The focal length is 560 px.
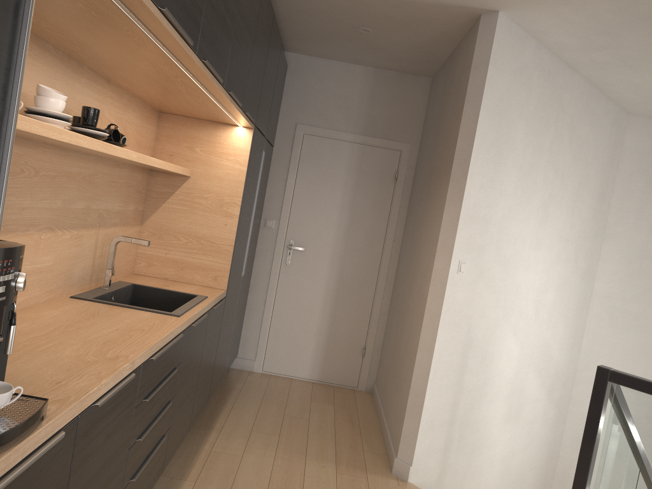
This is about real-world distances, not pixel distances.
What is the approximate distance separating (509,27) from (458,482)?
282cm

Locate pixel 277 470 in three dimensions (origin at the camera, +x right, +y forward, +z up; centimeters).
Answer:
(-26, 310, -124)

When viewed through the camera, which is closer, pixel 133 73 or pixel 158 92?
pixel 133 73

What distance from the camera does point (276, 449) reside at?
337cm

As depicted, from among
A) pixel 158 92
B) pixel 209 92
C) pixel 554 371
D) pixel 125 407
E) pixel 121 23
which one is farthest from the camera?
pixel 554 371

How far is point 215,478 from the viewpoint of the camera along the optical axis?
2896 millimetres

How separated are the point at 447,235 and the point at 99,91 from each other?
1952mm

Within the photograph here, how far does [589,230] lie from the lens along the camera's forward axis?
14.8ft

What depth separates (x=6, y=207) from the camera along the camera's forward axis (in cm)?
202

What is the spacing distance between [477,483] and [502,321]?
3.76 ft

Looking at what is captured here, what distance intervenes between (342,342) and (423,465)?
162cm

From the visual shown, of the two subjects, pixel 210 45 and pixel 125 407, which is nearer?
pixel 125 407

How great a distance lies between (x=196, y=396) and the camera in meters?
3.16

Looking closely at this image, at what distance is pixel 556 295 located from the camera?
168 inches

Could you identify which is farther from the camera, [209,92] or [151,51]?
[209,92]

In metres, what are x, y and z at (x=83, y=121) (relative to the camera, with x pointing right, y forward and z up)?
(-0.94, 2.19, 0.47)

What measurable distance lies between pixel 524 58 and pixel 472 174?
0.82 metres

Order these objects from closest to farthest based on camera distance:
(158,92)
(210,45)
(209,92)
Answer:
1. (210,45)
2. (209,92)
3. (158,92)

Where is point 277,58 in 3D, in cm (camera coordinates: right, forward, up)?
(-34, 398, 131)

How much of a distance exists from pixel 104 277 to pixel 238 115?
115cm

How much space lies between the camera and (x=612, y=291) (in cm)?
479

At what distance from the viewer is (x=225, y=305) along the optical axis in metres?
3.64

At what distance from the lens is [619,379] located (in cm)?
234
